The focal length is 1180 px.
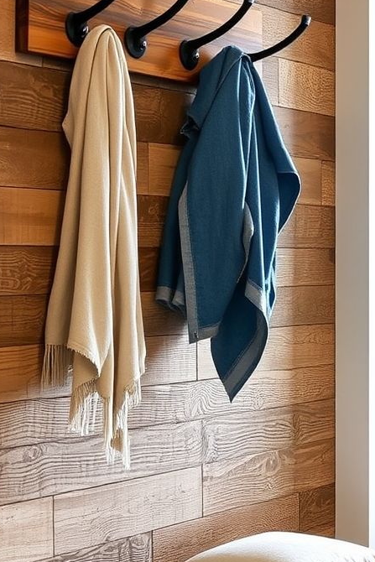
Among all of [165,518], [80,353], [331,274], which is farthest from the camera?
[331,274]

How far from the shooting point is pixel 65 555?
244 cm

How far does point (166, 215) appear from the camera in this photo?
2701mm

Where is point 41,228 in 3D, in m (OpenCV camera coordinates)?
(-0.29, -0.10, 2.39)

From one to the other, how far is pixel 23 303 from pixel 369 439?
1.28m

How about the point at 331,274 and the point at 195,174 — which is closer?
the point at 195,174

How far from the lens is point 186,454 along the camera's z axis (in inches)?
109

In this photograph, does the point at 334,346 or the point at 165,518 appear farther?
the point at 334,346

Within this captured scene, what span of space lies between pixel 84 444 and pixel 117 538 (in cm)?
24

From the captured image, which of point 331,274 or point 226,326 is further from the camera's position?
point 331,274

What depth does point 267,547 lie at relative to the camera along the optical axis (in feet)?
8.28

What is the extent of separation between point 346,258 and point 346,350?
0.26m

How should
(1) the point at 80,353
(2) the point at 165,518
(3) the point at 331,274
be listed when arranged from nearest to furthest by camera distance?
(1) the point at 80,353
(2) the point at 165,518
(3) the point at 331,274

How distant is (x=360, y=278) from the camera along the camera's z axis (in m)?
3.26

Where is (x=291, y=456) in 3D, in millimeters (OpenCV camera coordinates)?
(277, 470, 3126)

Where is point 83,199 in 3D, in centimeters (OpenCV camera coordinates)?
(-20, -16, 235)

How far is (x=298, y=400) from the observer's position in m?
3.16

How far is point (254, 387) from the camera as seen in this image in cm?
300

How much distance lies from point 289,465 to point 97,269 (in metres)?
1.04

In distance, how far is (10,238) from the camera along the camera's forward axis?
7.62ft

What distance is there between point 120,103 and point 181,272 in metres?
0.43

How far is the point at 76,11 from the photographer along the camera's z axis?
2431mm

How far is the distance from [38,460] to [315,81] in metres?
1.41
